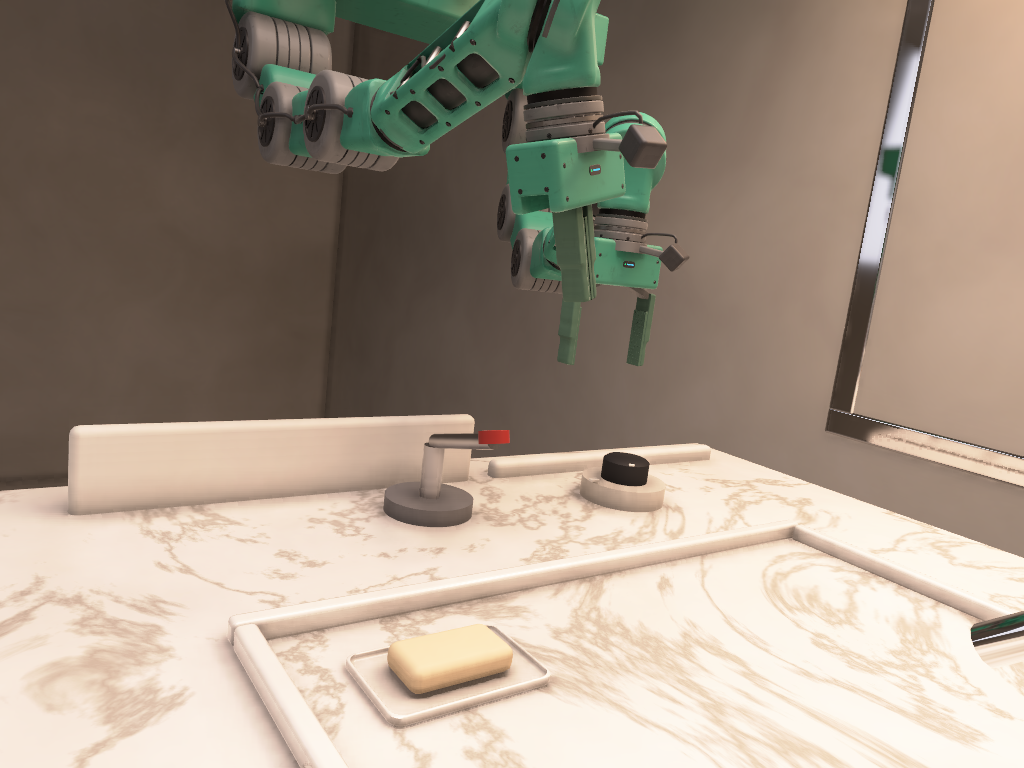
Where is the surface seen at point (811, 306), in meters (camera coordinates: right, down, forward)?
(0.657, -0.170, 1.671)

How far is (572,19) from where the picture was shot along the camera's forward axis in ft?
1.81

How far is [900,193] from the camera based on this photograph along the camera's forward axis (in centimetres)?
151.0

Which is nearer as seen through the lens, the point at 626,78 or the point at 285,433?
the point at 285,433

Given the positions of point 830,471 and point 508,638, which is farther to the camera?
point 830,471

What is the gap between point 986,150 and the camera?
1.38m

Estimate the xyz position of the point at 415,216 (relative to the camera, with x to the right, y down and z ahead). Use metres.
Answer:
(-0.402, -0.697, 3.169)

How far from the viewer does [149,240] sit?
335.6 cm

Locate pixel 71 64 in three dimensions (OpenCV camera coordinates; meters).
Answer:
(-1.773, -1.286, 3.065)

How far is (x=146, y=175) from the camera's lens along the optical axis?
10.818 ft

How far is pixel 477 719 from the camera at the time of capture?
54.0 centimetres

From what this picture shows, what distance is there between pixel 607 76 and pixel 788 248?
83.9 centimetres

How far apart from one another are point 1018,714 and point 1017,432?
2.854ft

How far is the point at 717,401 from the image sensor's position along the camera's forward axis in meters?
1.88

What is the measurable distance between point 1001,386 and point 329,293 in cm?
312.7

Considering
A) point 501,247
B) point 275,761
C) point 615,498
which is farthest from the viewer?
point 501,247

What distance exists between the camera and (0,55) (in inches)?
115.41

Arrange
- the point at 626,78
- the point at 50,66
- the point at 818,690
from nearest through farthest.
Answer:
1. the point at 818,690
2. the point at 626,78
3. the point at 50,66

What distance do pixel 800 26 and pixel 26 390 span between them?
319.3 centimetres

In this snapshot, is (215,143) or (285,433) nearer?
(285,433)

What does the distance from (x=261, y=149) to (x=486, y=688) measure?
0.77 m

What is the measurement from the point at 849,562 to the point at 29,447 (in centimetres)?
339.7

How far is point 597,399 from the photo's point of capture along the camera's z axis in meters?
2.25
